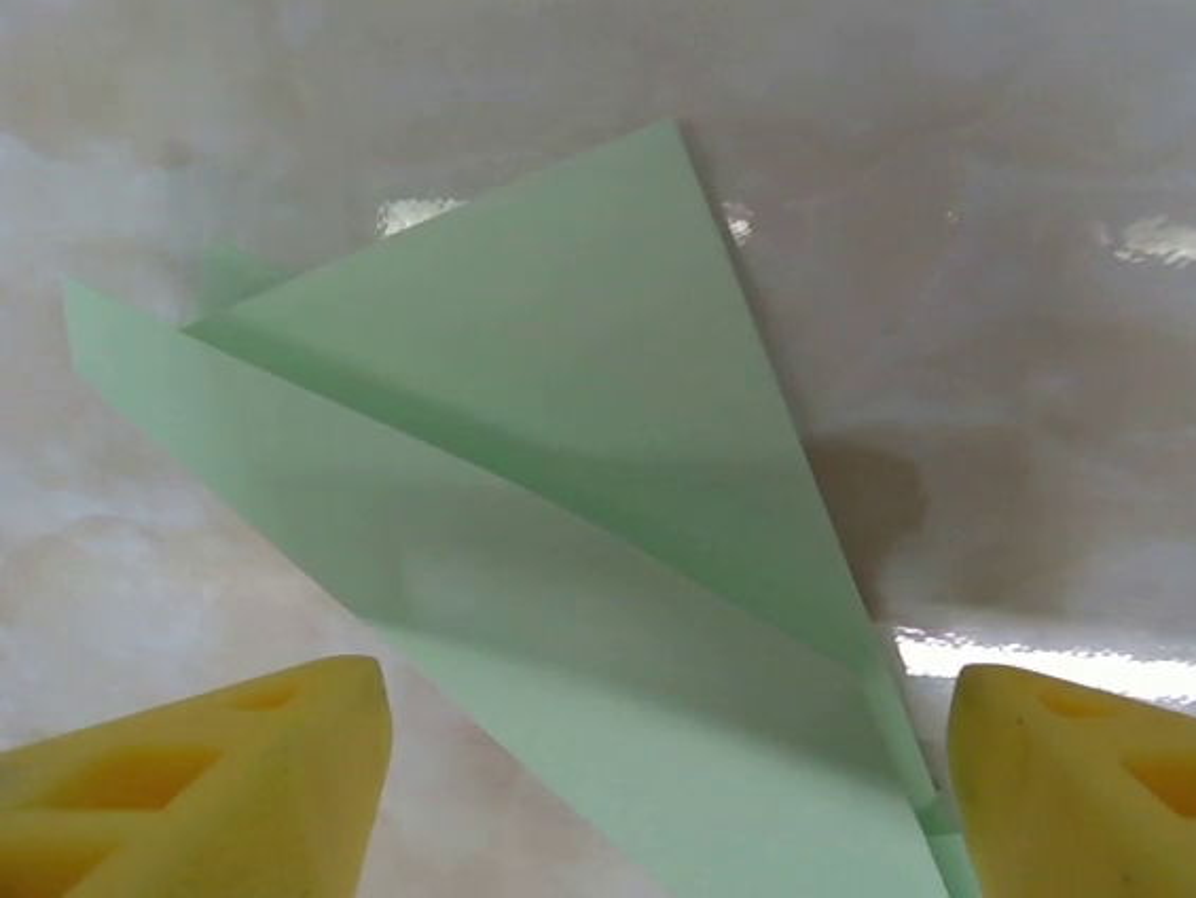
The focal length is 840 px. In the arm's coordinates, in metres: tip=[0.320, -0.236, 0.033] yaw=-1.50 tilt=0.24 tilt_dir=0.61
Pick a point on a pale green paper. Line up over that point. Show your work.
Pale green paper: at (722, 748)
Going straight down, the gripper lands at: (687, 619)
Offset right in the image ≈ 0.005 m
Offset up in the image ≈ -0.019 m
Image right, in the arm's axes = (cos(yaw), sin(yaw)) = (cos(-1.50), sin(-1.50)) = (0.071, -0.997)
Image up, in the arm's axes = (-sin(yaw), cos(yaw)) = (0.997, 0.071)
Move = offset right · image right + offset up · image up = 0.005 · (0.071, -0.997) + (-0.019) · (0.997, 0.071) = (-0.019, -0.006) m
New position = tip + move = (0.320, -0.236) + (-0.019, -0.006) = (0.301, -0.242) m
Distance to move = √((-0.019)² + (-0.006)²) = 0.01992 m
Lined up to begin with (within 0.02 m)? 0.01992 < 0.02, so yes
